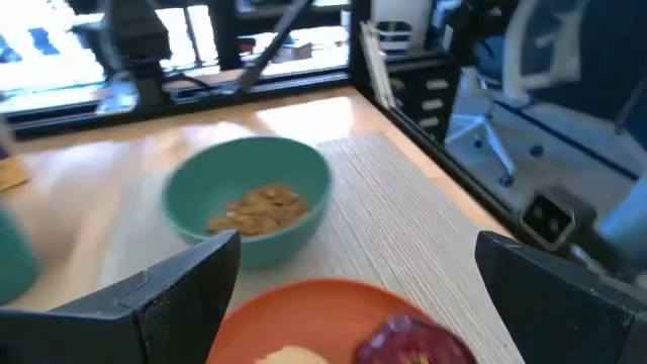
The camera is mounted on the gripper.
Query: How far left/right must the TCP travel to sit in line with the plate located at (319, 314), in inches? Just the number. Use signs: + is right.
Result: -0.6
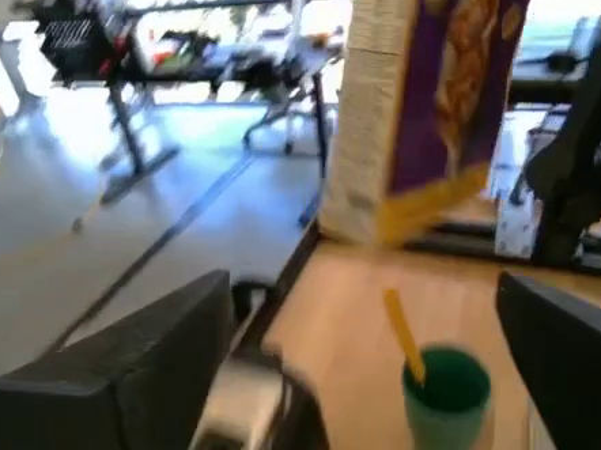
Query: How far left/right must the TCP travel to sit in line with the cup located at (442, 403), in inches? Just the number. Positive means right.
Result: 4.3
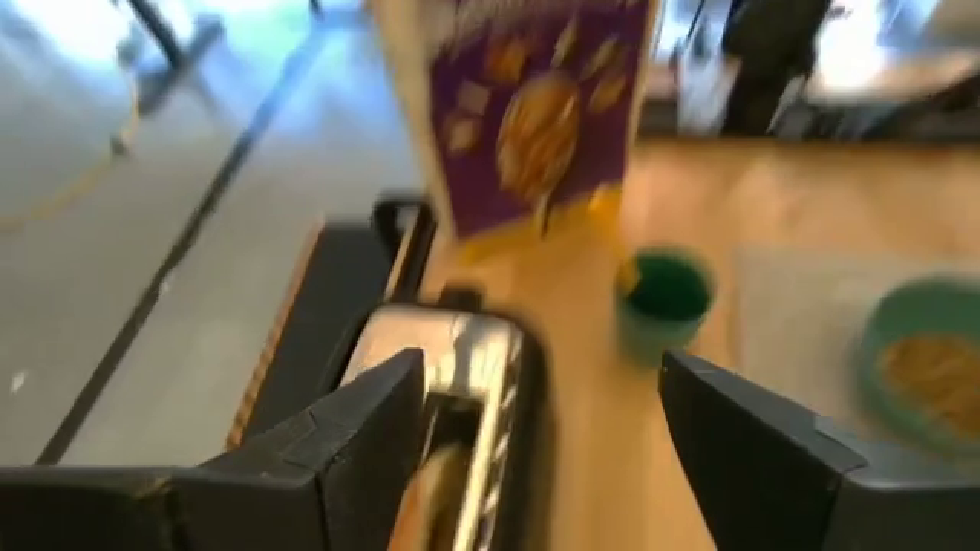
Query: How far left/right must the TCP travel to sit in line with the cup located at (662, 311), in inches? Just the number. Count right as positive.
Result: 5.6
